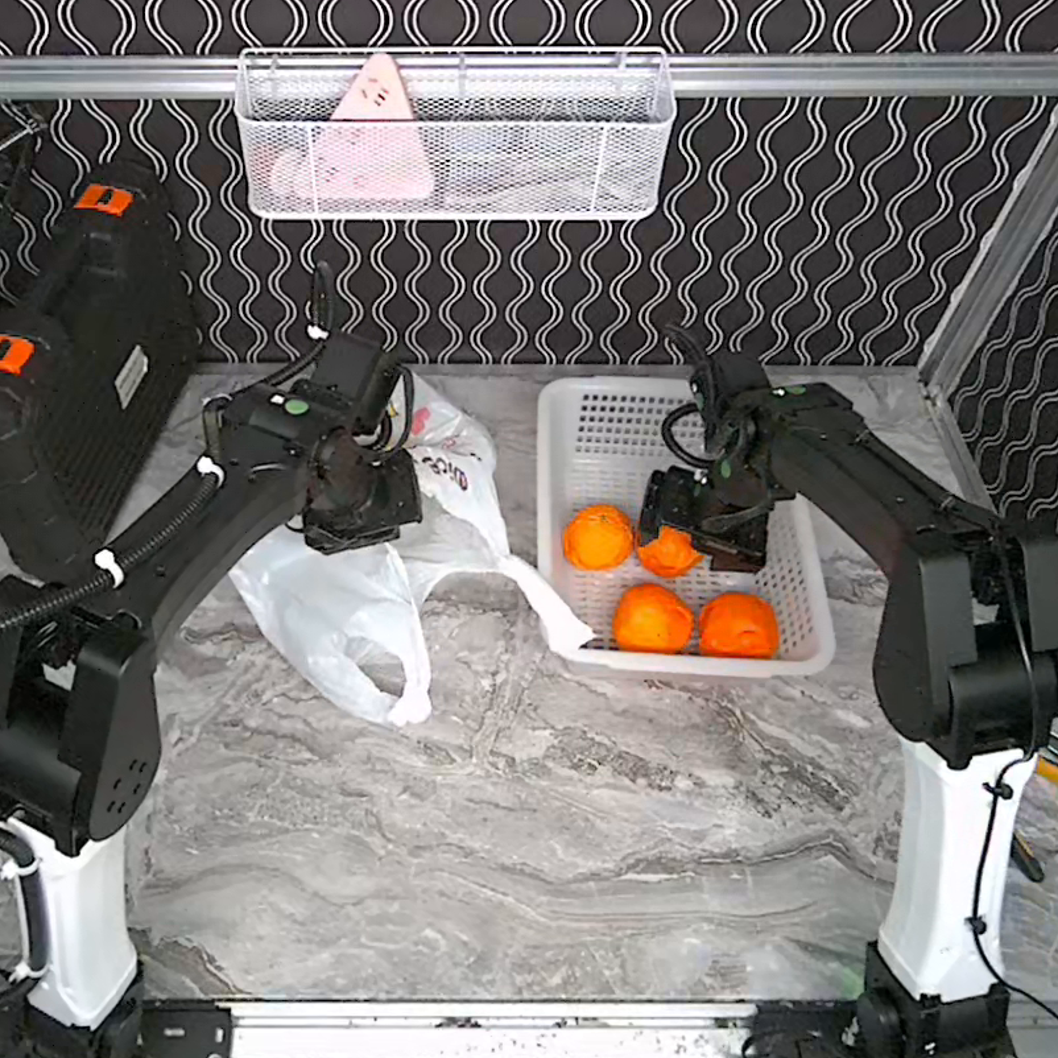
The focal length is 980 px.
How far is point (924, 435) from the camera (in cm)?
117.5
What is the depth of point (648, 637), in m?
0.928
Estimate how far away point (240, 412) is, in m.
0.654
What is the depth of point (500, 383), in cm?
121.9
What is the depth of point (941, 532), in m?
0.584
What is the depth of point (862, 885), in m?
0.851
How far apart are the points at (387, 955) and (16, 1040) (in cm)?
28.5
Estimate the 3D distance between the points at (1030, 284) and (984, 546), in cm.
66.1
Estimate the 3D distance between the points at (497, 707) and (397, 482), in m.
0.274
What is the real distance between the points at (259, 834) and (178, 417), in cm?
51.5
